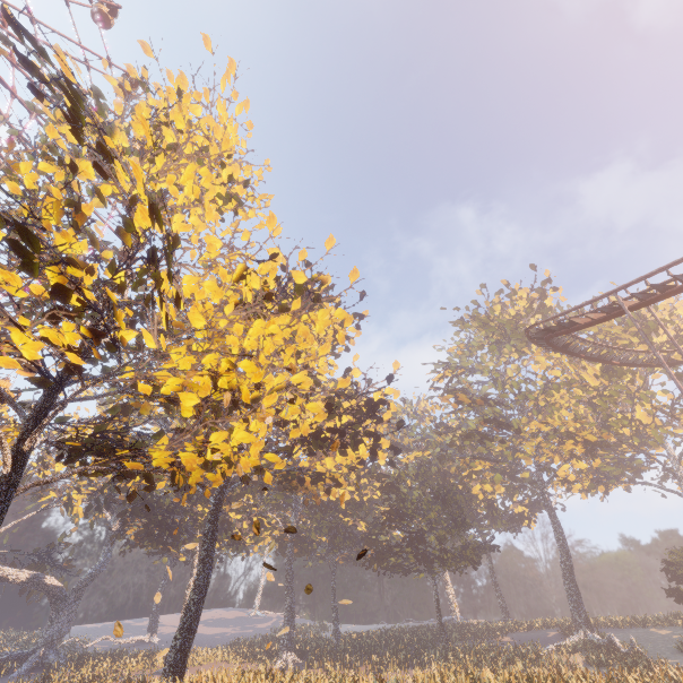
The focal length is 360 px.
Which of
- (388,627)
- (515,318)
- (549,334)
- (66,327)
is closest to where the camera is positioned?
(66,327)

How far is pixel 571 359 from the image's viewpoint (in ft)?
135

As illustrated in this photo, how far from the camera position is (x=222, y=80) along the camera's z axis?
40.5ft

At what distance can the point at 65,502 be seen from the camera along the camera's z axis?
143ft

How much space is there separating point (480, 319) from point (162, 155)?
47.9m

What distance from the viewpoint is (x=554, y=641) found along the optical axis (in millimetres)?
37429

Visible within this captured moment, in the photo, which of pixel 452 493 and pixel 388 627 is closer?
pixel 452 493

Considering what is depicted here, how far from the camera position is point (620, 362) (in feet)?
105

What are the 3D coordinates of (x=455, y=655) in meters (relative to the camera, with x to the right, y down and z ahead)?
(10.34, 28.50, 32.99)

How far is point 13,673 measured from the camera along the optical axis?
36598 millimetres

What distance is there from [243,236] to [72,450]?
29.4 feet

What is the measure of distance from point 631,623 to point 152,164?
58.6m

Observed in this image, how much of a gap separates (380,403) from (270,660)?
32.9 m

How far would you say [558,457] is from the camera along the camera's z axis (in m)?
39.1

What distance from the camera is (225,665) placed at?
38.7 m

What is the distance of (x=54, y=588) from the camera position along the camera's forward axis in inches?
1669

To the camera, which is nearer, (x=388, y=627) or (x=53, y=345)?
(x=53, y=345)

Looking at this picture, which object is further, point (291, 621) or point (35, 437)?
point (291, 621)

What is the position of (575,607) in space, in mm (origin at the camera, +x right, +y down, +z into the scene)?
(23494, 26759, 36391)

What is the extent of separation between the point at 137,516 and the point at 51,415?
37397mm

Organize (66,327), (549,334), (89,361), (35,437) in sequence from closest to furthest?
(66,327), (35,437), (89,361), (549,334)

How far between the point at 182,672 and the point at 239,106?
2648 cm

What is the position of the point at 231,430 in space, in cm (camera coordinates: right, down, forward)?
(-244, 197, 805)
